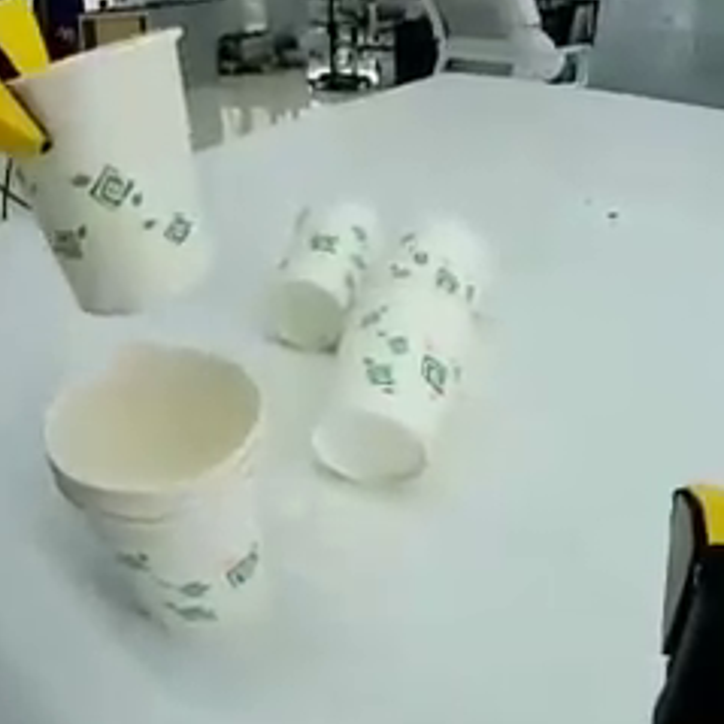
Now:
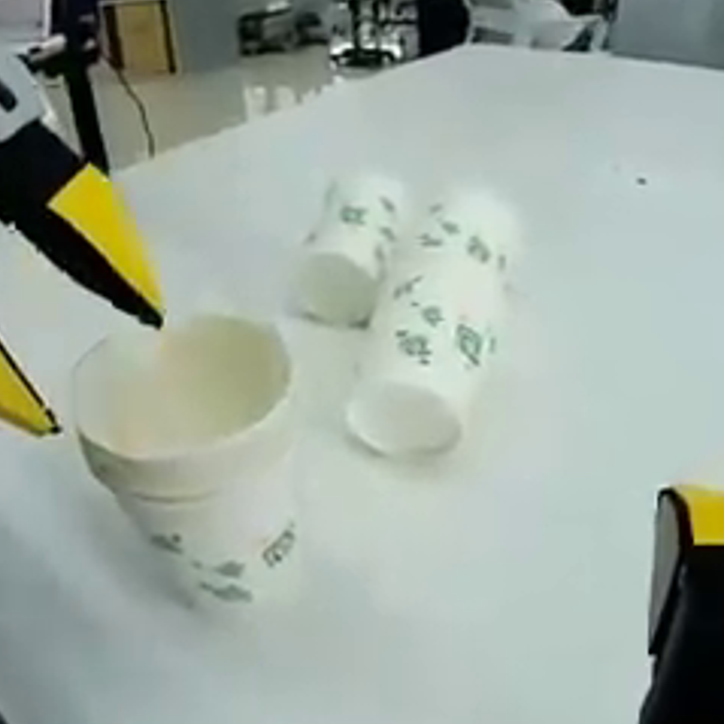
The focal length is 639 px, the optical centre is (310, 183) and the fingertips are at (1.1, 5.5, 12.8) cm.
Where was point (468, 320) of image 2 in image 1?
[434, 350]
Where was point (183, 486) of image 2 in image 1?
[148, 507]
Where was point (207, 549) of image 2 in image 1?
[172, 569]
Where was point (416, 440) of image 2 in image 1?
[381, 467]
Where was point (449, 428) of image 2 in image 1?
[414, 456]
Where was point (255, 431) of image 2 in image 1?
[220, 454]
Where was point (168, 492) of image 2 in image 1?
[134, 512]
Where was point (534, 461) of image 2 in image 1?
[500, 488]
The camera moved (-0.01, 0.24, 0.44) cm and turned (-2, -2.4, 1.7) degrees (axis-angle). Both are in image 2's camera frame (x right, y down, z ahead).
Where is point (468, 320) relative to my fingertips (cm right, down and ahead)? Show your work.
In image 1: (434, 350)
Lens distortion: small
Without the rotation = (434, 350) rotated by (2, 2.4, -1.7) degrees = (465, 324)
Parallax in y = 324 - 320 = 4 px, too small to triangulate
Estimated depth ~ 28.1 cm
Right of the camera ~ 7.2 cm
Down from the camera ~ 6.3 cm
Offset = (right, down, depth) - fingertips = (7.2, 6.3, 28.1) - (1.1, 5.5, 12.8) = (6.1, 0.8, 15.3) cm
Between the fingers? no
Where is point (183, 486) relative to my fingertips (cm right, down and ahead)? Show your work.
In image 1: (148, 507)
Lens distortion: too large to triangulate
Estimated depth ~ 16.2 cm
Right of the camera ~ -3.6 cm
Down from the camera ~ 8.5 cm
Offset = (right, down, depth) - fingertips = (-3.6, 8.5, 16.2) - (1.1, 5.5, 12.8) = (-4.7, 3.0, 3.4) cm
Between the fingers? no
